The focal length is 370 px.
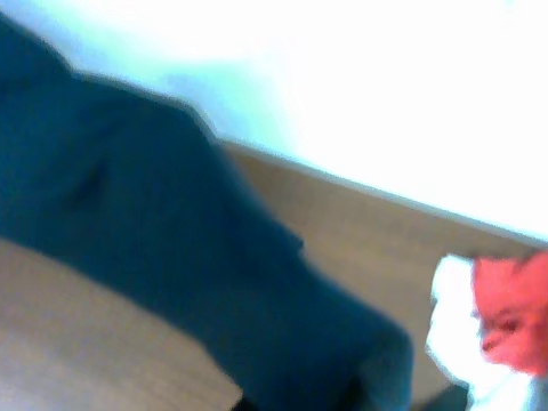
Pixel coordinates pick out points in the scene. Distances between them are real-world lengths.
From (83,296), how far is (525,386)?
60.7 cm

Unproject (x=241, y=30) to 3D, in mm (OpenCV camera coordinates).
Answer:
(-41, -229, 486)

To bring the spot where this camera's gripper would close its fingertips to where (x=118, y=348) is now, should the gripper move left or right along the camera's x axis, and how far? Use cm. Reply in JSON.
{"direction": "left", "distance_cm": 21.7}

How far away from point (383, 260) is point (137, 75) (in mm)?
521

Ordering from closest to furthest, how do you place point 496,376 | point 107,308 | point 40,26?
point 496,376, point 107,308, point 40,26

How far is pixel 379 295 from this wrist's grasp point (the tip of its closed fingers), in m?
0.47

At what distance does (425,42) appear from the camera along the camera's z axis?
388 mm

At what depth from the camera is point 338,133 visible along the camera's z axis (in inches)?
22.14

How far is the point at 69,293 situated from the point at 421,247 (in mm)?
534

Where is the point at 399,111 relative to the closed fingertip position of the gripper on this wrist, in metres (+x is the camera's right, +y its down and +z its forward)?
(0.158, -0.159, 0.383)

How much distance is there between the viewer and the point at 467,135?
1.508 feet

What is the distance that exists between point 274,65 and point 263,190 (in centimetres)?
21.2

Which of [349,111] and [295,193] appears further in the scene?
[295,193]

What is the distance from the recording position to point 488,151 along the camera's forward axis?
0.47 meters

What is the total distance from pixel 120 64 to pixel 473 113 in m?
0.57

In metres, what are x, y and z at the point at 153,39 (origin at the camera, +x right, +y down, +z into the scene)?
(-0.180, -0.251, 0.572)

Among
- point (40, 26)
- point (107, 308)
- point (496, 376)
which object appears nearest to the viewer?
point (496, 376)

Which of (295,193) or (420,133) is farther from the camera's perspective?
(295,193)

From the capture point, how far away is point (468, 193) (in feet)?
1.78

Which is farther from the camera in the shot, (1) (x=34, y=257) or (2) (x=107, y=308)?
(1) (x=34, y=257)

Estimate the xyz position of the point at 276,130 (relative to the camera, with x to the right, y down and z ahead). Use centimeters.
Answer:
(0.6, -12.5, 62.2)

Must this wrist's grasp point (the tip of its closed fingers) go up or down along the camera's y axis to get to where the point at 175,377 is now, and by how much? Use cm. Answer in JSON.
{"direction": "down", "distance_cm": 18.9}

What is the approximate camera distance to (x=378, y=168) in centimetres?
58.7

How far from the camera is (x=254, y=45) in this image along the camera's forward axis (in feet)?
1.63

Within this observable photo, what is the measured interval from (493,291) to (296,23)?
1.478 ft

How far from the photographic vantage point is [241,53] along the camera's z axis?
20.37 inches

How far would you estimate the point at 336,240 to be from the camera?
57.9cm
